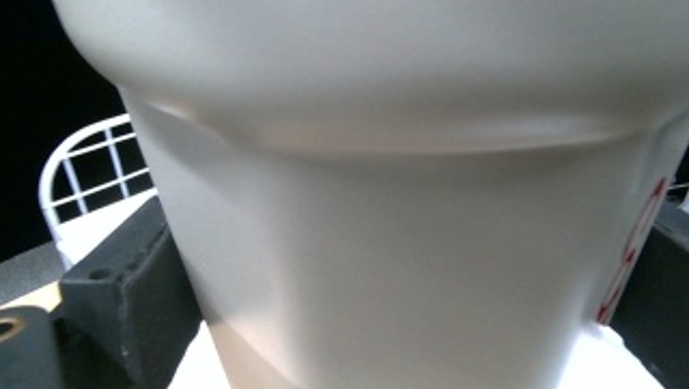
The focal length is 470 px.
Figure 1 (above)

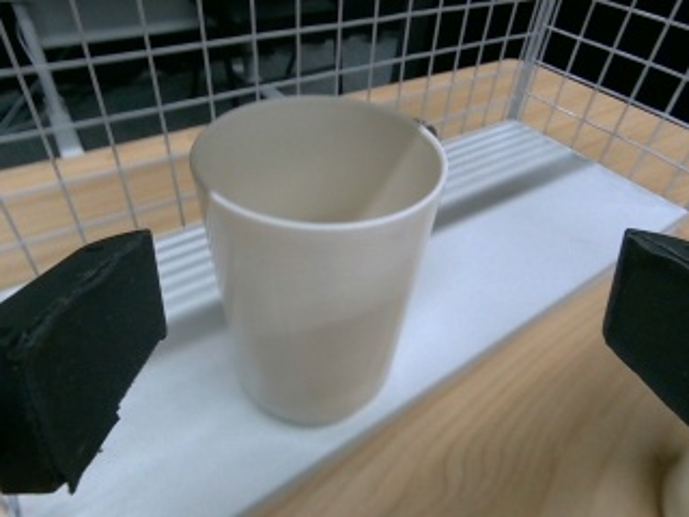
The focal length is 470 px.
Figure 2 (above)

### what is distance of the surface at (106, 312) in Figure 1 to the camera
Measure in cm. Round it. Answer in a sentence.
It's 7cm away.

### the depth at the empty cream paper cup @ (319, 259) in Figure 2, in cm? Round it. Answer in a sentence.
I'd say 11cm.

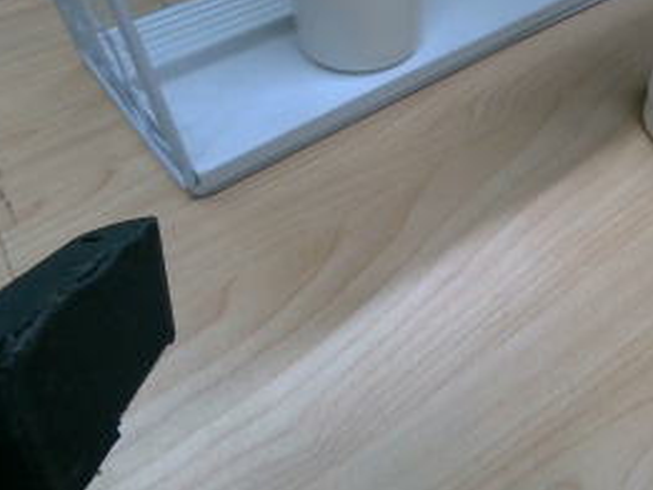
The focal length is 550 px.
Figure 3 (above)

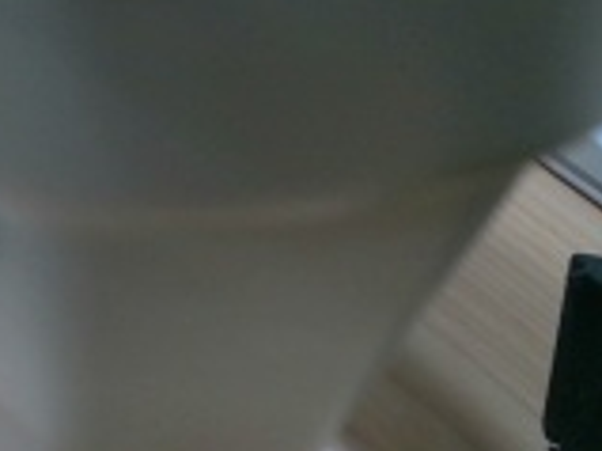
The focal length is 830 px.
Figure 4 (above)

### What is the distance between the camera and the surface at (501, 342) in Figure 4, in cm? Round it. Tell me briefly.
18cm from the camera.

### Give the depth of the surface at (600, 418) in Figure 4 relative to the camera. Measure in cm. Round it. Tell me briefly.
Around 9cm.

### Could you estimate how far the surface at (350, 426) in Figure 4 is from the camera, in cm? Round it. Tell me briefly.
About 16cm from the camera.

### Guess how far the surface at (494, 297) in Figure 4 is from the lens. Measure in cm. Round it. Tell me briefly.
Roughly 19cm from the viewpoint.

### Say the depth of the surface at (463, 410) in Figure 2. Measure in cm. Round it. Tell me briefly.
Somewhere near 20cm.

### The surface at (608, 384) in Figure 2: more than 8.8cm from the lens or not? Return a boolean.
true

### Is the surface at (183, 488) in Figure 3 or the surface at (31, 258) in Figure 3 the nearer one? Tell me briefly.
the surface at (183, 488) in Figure 3

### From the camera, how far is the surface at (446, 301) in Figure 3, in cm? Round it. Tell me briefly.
About 20cm.

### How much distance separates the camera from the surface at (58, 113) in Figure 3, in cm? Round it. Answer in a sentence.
It's about 31cm away.

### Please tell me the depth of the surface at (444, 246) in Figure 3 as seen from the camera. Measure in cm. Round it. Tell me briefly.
Around 22cm.

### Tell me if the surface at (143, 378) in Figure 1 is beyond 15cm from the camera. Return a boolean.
false

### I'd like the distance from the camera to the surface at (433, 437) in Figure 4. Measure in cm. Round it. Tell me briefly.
Roughly 17cm from the viewpoint.

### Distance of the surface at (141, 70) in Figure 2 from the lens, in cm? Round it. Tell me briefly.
Around 191cm.

